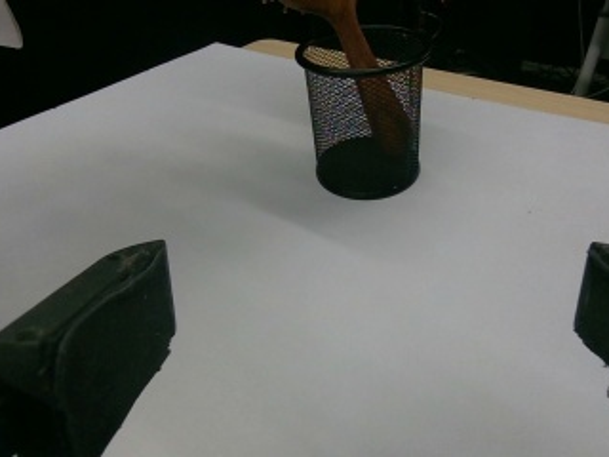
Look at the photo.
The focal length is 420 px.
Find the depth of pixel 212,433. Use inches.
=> 7.6 inches.
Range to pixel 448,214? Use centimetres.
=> 28.1 centimetres.
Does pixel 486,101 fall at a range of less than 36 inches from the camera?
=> Yes.
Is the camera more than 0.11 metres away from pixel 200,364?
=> Yes.
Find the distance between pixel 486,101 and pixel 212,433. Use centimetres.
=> 37.2 centimetres.
